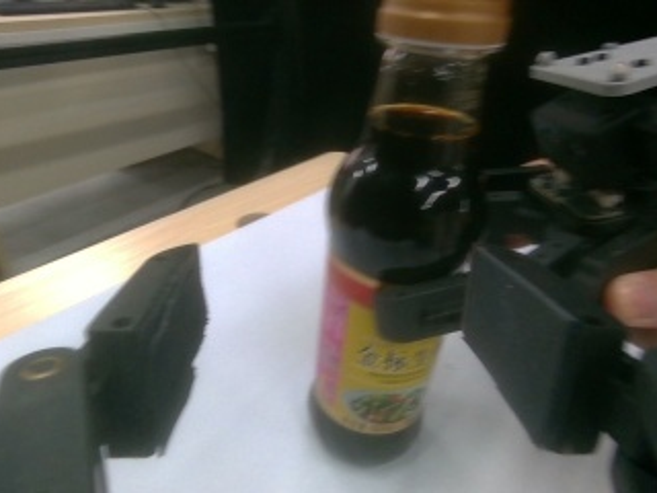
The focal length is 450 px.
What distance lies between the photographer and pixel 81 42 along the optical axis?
0.89 m

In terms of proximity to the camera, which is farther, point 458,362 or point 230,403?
point 458,362

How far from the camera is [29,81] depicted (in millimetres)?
1162

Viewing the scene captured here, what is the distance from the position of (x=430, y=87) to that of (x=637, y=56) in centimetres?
8.8

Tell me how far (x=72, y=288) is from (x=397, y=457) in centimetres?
30.4

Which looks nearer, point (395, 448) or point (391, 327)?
point (391, 327)

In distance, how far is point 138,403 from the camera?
0.07 metres

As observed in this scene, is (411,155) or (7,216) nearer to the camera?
(411,155)

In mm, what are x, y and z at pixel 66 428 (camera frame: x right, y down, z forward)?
(-31, 21, 50)

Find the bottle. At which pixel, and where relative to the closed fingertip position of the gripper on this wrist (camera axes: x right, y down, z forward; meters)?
[391,255], offset (0.023, -0.003, 0.058)

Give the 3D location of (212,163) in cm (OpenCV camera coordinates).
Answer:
(-57.4, -41.0, 214.9)

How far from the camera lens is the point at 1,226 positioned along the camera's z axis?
152.8 cm

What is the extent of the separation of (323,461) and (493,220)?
6.31 inches

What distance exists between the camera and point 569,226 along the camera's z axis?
0.20m

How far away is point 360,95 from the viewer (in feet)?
3.92

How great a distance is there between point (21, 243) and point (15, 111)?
1.693ft

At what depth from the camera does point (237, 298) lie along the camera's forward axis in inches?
14.07

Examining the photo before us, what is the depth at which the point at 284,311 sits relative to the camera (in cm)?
35.1
